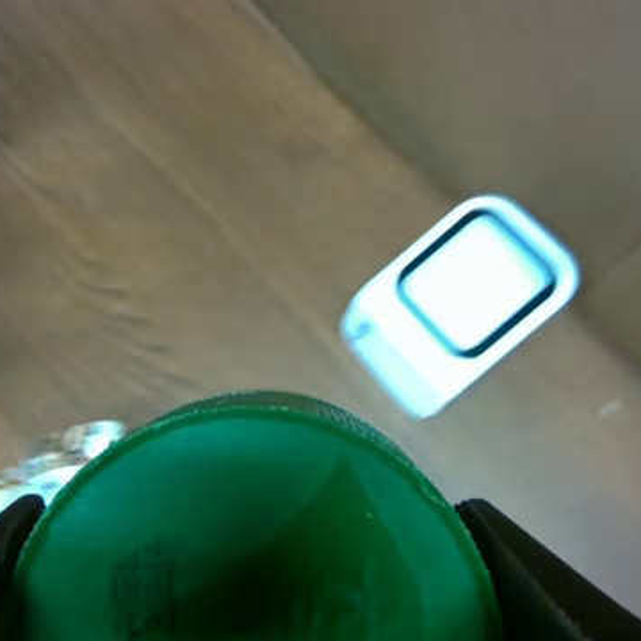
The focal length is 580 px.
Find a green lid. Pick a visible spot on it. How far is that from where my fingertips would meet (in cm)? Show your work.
Where the fingertips would meet: pixel (268, 530), depth ≈ 9.5 cm
Green lid: pixel (251, 524), depth ≈ 7.4 cm
Forward = object depth - fingertip depth = 7.4 - 9.5 = -2.1 cm
Right of the fingertips ≈ -0.2 cm
Down from the fingertips ≈ -0.8 cm
Total distance = √(forward² + right² + down²) = √((-2.1)² + (-0.2)² + (-0.8)²) = 2.3 cm
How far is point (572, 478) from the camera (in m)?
0.384
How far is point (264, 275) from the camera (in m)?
0.450
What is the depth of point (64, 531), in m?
0.074
